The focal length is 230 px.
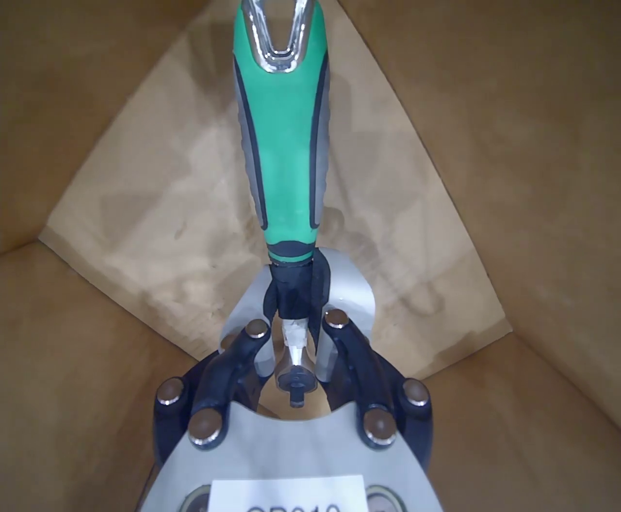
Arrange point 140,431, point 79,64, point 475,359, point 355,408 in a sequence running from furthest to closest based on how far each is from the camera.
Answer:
1. point 475,359
2. point 140,431
3. point 79,64
4. point 355,408

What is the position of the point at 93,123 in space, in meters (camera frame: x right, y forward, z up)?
(-0.111, 0.116, 0.069)

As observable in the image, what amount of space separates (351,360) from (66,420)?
14.9 cm

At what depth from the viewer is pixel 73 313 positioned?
0.464ft

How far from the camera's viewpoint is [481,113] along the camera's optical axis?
0.077 m

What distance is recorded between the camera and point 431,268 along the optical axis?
165mm

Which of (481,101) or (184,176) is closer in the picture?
(481,101)

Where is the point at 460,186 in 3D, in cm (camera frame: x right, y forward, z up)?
(8.3, 12.2, 3.6)

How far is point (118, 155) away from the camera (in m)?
0.127

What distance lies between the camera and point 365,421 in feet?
0.209

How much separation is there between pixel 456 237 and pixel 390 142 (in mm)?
78

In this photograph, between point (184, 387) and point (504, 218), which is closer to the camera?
point (184, 387)

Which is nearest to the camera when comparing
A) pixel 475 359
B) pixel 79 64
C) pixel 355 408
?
pixel 355 408

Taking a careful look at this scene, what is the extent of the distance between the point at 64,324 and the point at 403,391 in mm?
186

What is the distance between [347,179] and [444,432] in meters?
0.195

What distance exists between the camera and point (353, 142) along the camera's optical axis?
12.9 centimetres

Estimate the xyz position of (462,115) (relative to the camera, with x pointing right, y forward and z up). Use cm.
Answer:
(6.1, 8.6, 5.4)

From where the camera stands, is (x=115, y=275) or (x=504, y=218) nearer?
(x=504, y=218)

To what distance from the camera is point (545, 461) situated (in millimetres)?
117

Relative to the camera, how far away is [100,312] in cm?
15.7

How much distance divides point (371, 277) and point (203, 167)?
0.420 ft

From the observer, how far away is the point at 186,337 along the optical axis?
18.3cm

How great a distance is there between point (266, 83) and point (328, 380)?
0.100m
